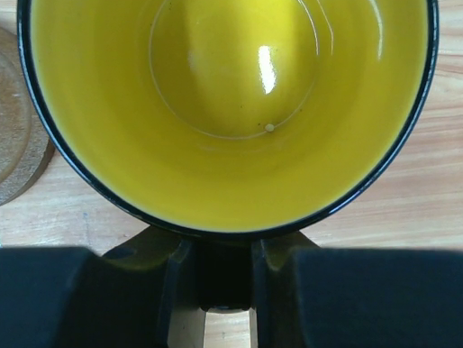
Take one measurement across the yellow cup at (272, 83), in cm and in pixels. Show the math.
True span ≈ 9.1 cm
Endpoints: (28, 83), (430, 83)
Span in the image = 430 - 28 = 402 px
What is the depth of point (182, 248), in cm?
7.8
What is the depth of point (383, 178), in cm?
22.2
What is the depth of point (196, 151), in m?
0.12
